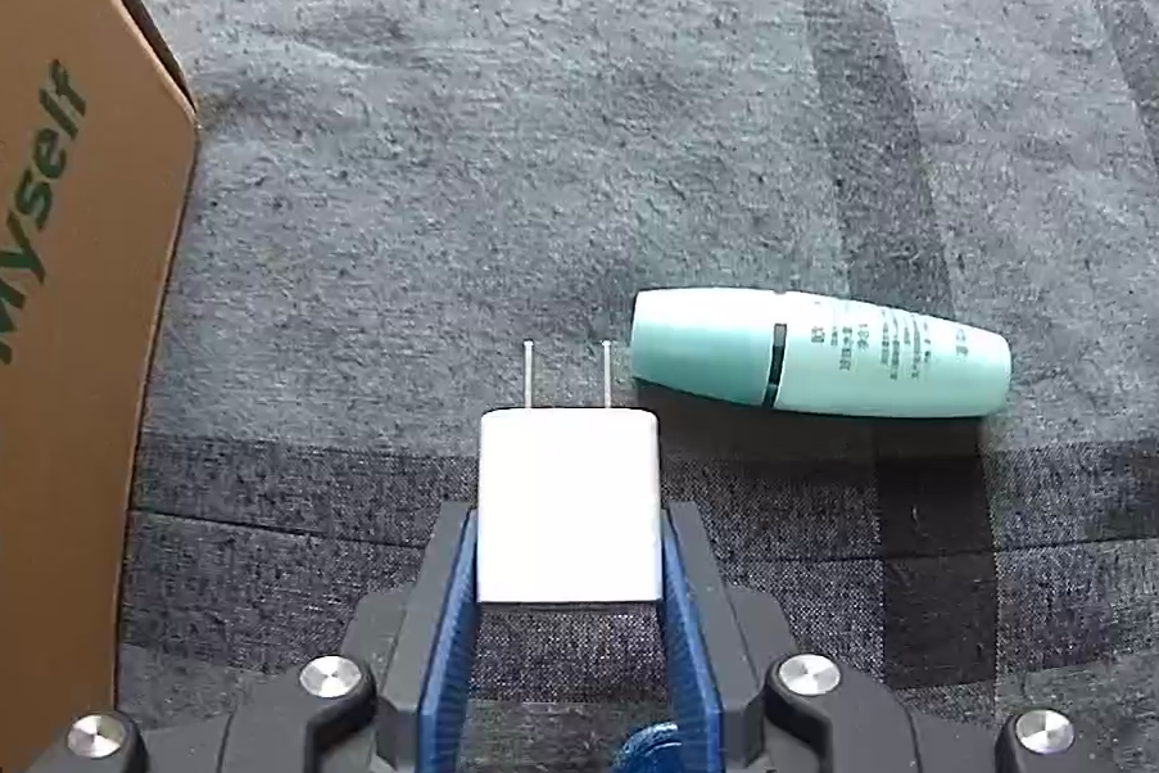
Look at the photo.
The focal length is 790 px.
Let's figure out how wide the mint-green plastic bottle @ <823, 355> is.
0.026 m.
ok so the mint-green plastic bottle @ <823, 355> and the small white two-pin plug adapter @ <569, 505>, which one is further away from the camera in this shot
The mint-green plastic bottle.
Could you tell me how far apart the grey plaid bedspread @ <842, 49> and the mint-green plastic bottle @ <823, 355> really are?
0.108 m.
